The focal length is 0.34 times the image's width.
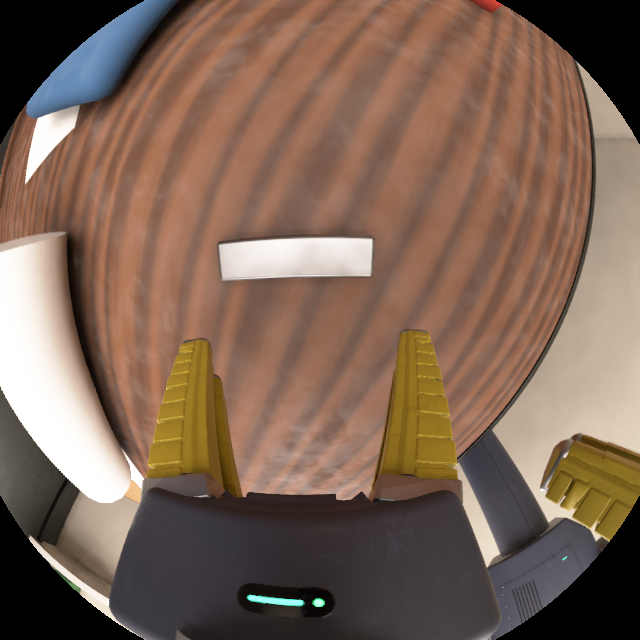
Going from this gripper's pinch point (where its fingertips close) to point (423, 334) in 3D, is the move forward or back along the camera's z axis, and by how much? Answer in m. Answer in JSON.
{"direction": "back", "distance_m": 0.019}

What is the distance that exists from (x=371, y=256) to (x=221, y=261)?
122 mm

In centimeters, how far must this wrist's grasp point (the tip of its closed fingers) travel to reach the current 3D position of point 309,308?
6.1

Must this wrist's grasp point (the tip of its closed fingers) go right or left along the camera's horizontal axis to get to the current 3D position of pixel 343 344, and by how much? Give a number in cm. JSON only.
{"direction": "right", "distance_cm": 3.3}

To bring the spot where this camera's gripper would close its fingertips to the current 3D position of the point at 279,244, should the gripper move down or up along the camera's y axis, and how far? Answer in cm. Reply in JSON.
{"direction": "up", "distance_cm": 8.7}

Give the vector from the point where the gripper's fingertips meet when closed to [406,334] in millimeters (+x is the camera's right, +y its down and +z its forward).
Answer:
(64, -19, -16)

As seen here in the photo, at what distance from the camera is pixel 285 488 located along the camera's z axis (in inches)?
13.07

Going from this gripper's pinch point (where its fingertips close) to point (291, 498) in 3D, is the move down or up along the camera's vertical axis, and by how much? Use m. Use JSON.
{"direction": "down", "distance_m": 0.019}

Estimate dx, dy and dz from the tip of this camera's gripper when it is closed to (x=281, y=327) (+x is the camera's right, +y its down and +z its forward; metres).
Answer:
(-0.025, -0.022, 0.054)

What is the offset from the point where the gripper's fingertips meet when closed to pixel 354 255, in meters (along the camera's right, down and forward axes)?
(0.038, -0.079, 0.023)

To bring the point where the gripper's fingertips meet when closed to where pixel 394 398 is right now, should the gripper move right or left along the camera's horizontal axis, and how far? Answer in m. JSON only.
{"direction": "right", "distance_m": 0.040}

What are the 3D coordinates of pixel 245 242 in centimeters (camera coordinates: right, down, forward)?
(-5.9, -6.1, 15.9)

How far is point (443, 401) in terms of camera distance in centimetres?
7.2

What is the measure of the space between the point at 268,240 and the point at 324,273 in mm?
51

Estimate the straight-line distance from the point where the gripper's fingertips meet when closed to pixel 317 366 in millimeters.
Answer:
75

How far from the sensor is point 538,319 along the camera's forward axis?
210 mm

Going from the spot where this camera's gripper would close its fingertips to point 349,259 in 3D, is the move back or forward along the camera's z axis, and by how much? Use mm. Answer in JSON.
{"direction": "forward", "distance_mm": 24}

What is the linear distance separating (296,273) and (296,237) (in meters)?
0.029

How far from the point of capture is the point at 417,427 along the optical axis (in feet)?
0.208

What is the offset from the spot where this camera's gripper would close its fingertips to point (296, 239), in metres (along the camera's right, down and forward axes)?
(-0.008, -0.090, 0.017)
